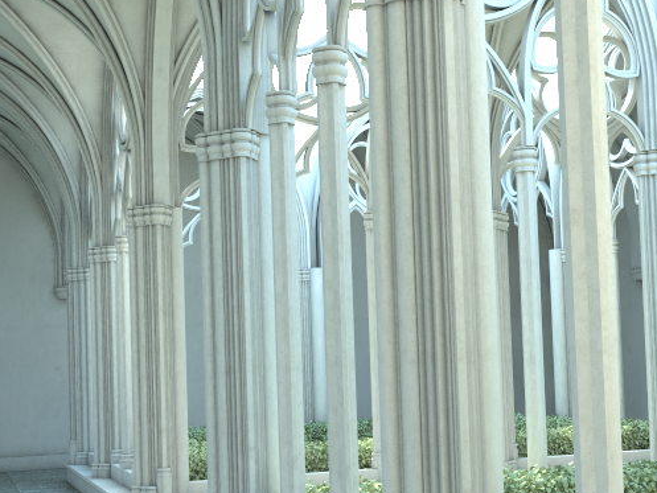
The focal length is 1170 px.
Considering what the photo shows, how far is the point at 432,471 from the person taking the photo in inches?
232

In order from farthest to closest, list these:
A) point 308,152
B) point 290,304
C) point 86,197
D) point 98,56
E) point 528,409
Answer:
point 86,197 → point 98,56 → point 308,152 → point 528,409 → point 290,304

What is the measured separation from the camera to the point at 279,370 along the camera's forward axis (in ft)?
29.3

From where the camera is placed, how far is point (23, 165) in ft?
88.7

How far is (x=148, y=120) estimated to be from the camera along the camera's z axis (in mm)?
15035

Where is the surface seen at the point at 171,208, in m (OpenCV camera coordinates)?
(-1.98, -0.48, 15.09)

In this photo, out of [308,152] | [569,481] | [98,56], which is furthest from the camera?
[98,56]

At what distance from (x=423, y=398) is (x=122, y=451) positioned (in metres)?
12.4

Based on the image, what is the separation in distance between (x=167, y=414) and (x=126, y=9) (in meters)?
4.98

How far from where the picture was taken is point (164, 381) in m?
14.6

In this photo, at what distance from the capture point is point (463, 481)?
5788 millimetres

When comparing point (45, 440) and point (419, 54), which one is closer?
point (419, 54)

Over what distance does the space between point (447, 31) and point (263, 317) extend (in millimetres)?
4966

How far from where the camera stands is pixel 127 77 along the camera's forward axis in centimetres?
1496

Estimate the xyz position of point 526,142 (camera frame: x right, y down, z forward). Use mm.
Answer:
(1960, -1032, 11539)

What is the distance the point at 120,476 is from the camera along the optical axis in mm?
17503

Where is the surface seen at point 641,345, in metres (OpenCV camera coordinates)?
(7.34, 2.32, 26.94)

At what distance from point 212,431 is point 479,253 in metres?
4.85

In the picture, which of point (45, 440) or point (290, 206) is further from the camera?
point (45, 440)

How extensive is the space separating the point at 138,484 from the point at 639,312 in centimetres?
1579

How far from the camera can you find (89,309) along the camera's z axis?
2243cm

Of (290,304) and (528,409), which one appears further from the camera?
(528,409)

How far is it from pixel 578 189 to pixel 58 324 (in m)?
23.5
